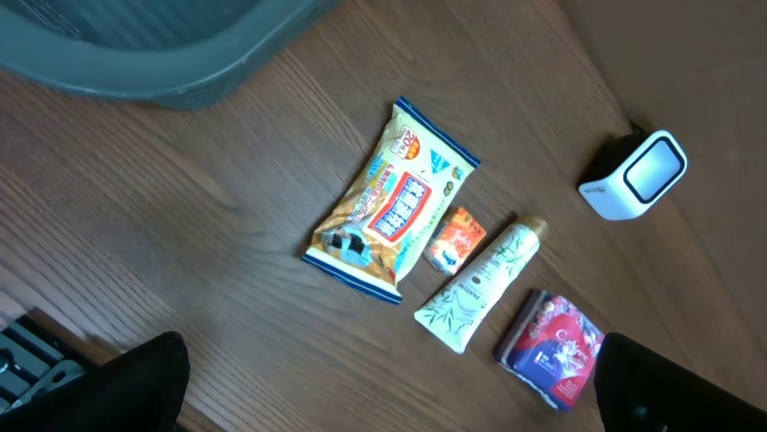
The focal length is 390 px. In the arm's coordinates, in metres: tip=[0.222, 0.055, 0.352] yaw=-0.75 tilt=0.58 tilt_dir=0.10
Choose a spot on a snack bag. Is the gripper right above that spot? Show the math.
Snack bag: pixel (372, 238)
Going straight down, the gripper lands at: (253, 238)
Error right in the picture ≈ 0.132 m
Error up in the picture ≈ -0.001 m
Picture right, in the arm's axes = (cos(yaw), sin(yaw)) = (cos(-0.75), sin(-0.75)) = (0.732, -0.682)
Picture up, in the arm's axes = (-sin(yaw), cos(yaw)) = (0.682, 0.732)
Move = error right × picture right + error up × picture up = 0.132 × (0.732, -0.682) + (-0.001) × (0.682, 0.732) = (0.096, -0.091) m
New position = tip + move = (0.222, 0.055) + (0.096, -0.091) = (0.318, -0.036) m
Distance to move = √(0.096² + (-0.091)²) = 0.132 m
Lined up (within 0.02 m)? 0.132 ≥ 0.02, so no
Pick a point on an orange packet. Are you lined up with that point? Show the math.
Orange packet: pixel (459, 234)
Going straight down, the gripper lands at: (253, 238)
Error right in the picture ≈ 0.247 m
Error up in the picture ≈ 0.002 m
Picture right, in the arm's axes = (cos(yaw), sin(yaw)) = (cos(-0.75), sin(-0.75)) = (0.732, -0.682)
Picture up, in the arm's axes = (-sin(yaw), cos(yaw)) = (0.682, 0.732)
Move = error right × picture right + error up × picture up = 0.247 × (0.732, -0.682) + 0.002 × (0.682, 0.732) = (0.182, -0.167) m
New position = tip + move = (0.222, 0.055) + (0.182, -0.167) = (0.404, -0.112) m
Distance to move = √(0.182² + (-0.167)²) = 0.247 m
Lined up (within 0.02 m)? 0.247 ≥ 0.02, so no
